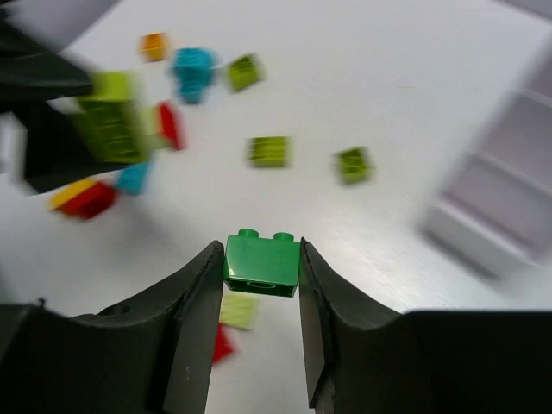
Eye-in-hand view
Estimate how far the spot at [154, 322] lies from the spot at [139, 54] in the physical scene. Approx. 57.7 cm
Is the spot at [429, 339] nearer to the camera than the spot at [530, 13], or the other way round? The spot at [429, 339]
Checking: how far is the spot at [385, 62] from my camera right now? Approx. 42.9 cm
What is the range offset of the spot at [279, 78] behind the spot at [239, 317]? Approx. 11.7 cm
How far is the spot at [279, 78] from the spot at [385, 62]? Approx. 13.8 cm
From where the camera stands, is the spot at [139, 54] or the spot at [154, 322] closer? The spot at [154, 322]
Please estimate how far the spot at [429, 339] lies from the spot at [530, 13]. Approx. 53.9 cm
